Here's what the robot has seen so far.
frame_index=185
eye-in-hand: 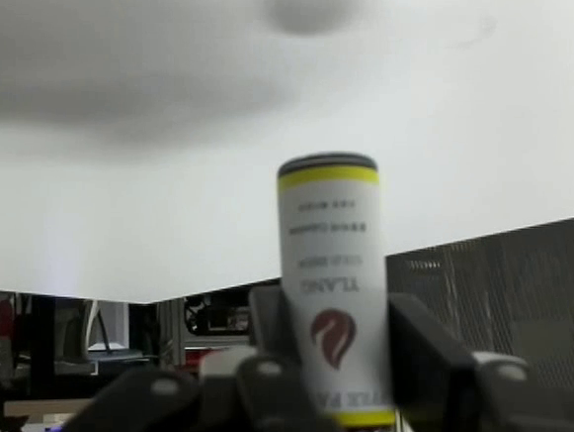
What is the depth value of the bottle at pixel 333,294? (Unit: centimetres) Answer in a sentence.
The distance between the lens and the bottle at pixel 333,294 is 15.8 cm.
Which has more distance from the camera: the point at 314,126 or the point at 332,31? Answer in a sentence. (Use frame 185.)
Of the pair the point at 332,31 and the point at 314,126, the one farther out is the point at 314,126.
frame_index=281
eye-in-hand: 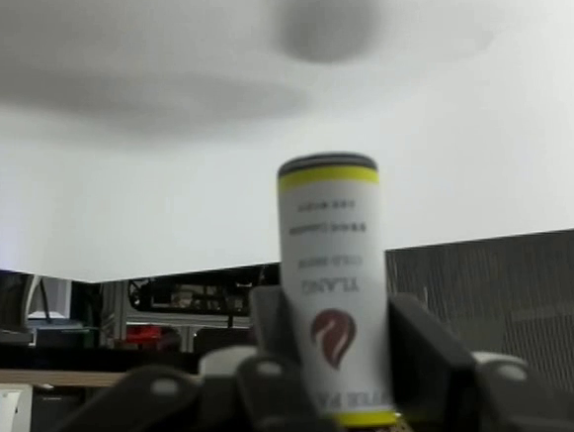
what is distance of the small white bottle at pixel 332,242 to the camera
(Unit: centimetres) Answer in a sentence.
The distance from the camera to the small white bottle at pixel 332,242 is 15.8 cm.
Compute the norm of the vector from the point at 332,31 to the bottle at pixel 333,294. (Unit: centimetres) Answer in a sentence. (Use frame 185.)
The bottle at pixel 333,294 lies at a distance from the point at 332,31 of about 5.7 cm.
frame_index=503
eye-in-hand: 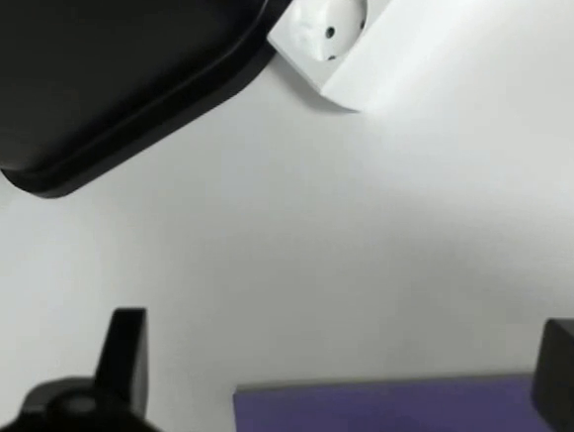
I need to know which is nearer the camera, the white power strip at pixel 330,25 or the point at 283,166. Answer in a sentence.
Between the white power strip at pixel 330,25 and the point at 283,166, the one more in the foreground is the white power strip at pixel 330,25.
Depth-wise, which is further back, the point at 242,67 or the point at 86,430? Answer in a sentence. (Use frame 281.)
When the point at 242,67 and the point at 86,430 are compared by camera distance, the farther is the point at 242,67.
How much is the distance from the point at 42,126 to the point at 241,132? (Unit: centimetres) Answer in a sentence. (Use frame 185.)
The point at 42,126 and the point at 241,132 are 5.7 cm apart.
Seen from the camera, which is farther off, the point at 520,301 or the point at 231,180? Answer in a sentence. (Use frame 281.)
Seen from the camera, of the point at 520,301 and the point at 231,180 the further one is the point at 520,301.
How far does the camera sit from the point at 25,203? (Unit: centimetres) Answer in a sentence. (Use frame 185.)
The picture puts the point at 25,203 at a depth of 26.4 cm.
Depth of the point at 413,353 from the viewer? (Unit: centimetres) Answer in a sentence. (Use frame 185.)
The z-distance from the camera to the point at 413,353 is 15.4 cm.
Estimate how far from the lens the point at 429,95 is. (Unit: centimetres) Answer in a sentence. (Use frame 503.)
From where the picture was taken, the point at 429,95 is about 34.6 cm away.
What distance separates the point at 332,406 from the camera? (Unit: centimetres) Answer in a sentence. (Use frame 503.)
The point at 332,406 is at a depth of 36.2 cm.
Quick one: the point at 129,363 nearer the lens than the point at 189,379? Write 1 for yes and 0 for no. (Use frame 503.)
1
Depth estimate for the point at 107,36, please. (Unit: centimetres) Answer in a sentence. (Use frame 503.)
The distance from the camera to the point at 107,36 is 34.8 cm.
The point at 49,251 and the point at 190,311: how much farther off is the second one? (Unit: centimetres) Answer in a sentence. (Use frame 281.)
Subtracting the depth of the point at 49,251 from that of the point at 190,311 gives 247.2 cm.
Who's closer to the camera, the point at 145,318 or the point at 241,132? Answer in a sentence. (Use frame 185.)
Checking the point at 145,318 against the point at 241,132, the one with less depth is the point at 241,132.
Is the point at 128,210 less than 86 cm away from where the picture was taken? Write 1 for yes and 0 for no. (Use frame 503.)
1
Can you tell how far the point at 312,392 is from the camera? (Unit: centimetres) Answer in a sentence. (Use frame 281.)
The camera is separated from the point at 312,392 by 15.1 cm.
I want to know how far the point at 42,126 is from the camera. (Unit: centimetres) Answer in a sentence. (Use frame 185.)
Relative to the camera, the point at 42,126 sits at a depth of 19.8 cm.
